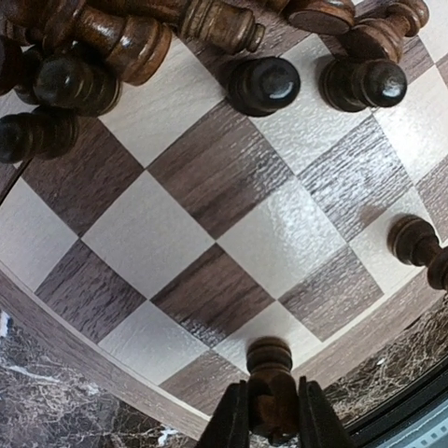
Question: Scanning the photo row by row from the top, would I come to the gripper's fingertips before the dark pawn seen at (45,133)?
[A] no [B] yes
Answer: A

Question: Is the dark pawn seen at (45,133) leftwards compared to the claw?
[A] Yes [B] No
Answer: A

